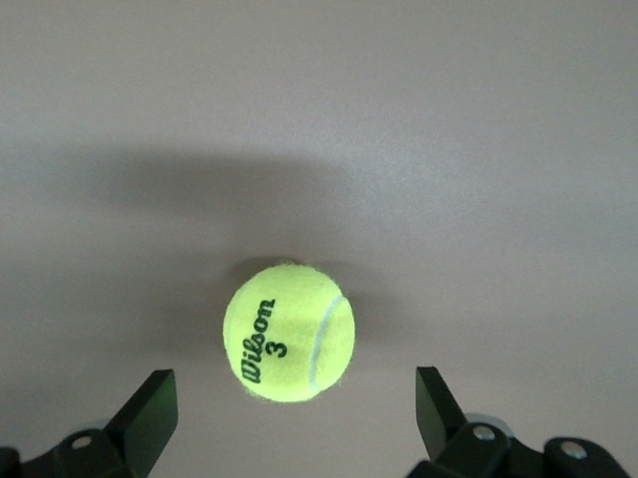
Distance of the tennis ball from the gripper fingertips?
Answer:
0.029 m
